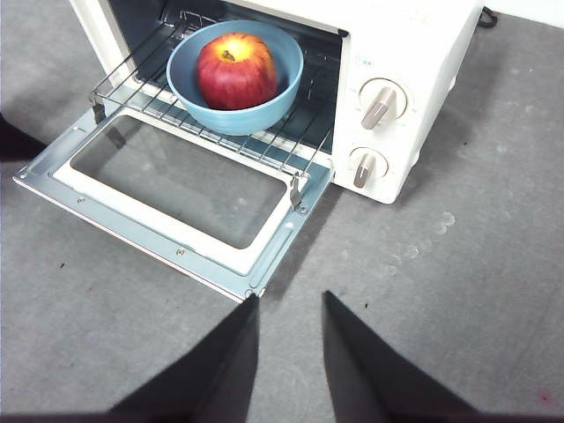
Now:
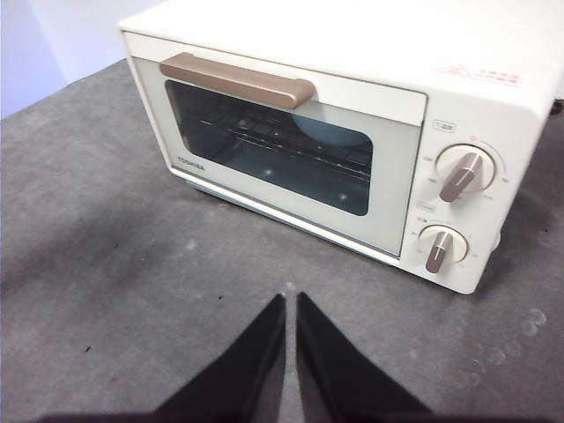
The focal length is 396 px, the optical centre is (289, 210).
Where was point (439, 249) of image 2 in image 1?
[363, 169]
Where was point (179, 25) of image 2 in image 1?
out of view
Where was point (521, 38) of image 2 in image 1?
out of view
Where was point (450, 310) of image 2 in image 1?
[377, 217]
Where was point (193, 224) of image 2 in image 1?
[147, 146]
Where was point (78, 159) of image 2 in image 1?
[20, 79]
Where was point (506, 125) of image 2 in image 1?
[414, 63]
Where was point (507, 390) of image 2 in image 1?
[415, 277]
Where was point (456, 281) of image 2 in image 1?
[380, 193]
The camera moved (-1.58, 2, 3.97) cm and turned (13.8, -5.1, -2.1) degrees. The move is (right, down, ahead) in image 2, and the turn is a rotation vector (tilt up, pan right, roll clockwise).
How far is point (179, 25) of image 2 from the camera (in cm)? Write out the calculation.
In image 1: out of view, so can't triangulate
Depth by eye ≈ 34.5 cm
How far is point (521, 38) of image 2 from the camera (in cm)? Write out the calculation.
In image 1: out of view, so can't triangulate
Depth by eye ≈ 27.3 cm
